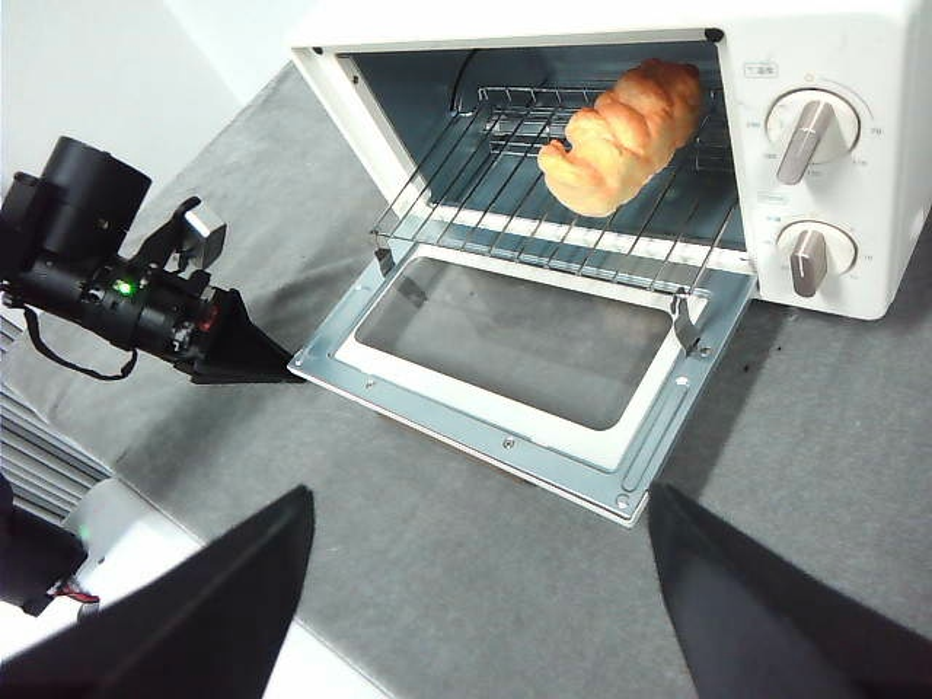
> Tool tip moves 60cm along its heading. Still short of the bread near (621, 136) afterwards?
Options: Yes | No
No
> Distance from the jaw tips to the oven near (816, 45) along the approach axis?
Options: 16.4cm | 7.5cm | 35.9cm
16.4cm
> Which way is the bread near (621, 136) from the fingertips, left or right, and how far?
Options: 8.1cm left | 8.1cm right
8.1cm right
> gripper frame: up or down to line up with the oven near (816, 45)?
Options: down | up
up
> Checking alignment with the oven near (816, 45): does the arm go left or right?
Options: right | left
right
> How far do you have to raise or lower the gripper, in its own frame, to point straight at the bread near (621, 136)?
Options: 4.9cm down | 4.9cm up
4.9cm up
